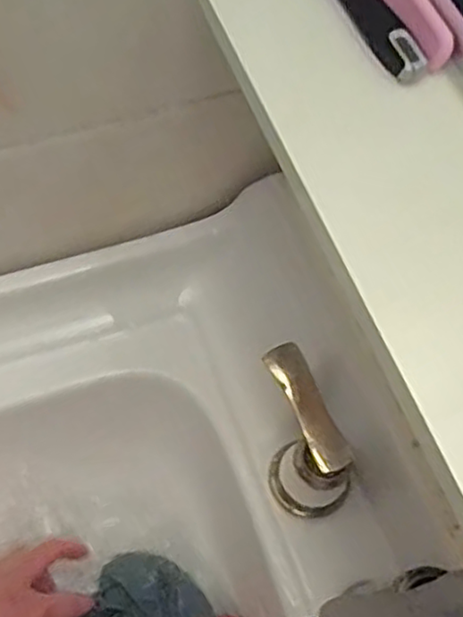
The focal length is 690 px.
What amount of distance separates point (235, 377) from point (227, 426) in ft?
0.138

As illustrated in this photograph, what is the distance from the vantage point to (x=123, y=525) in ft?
1.988

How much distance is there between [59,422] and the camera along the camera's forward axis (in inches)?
22.87

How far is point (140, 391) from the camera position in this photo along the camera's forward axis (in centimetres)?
58.8

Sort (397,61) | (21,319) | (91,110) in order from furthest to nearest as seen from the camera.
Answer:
(21,319) > (91,110) > (397,61)

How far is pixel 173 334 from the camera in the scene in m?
0.584

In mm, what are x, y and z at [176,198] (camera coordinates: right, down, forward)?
(-46, -90, 568)

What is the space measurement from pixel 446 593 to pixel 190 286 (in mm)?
320

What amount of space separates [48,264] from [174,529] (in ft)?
0.851

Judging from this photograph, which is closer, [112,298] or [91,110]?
[91,110]

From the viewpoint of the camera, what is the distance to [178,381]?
0.583 metres

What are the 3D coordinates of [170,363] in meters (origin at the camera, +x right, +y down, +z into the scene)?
(-0.053, 0.048, 0.582)

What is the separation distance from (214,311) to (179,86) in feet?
0.615

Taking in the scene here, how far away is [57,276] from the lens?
0.572m

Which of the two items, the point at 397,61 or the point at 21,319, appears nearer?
the point at 397,61

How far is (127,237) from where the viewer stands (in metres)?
0.586

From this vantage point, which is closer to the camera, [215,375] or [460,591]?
[460,591]

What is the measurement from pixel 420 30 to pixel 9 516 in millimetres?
490

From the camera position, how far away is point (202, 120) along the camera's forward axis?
1.663 feet

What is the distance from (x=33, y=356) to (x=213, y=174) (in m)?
0.214

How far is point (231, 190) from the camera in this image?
58.0 centimetres

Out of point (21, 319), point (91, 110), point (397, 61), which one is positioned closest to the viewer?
point (397, 61)

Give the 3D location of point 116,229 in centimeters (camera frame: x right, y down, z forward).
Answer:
(-9.7, -6.6, 57.6)
